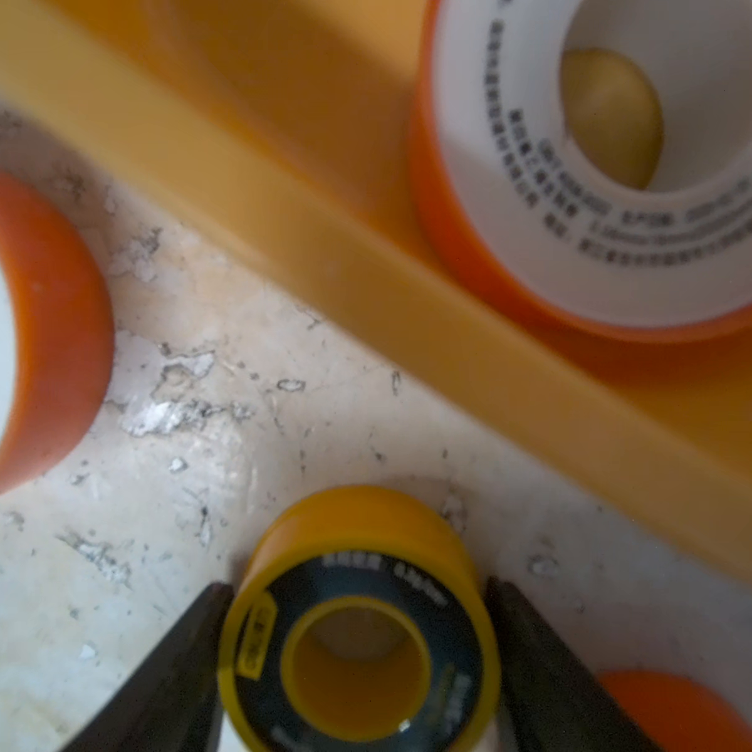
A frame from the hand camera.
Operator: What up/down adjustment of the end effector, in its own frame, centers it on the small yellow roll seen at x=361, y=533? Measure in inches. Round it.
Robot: Go 1 inch up.
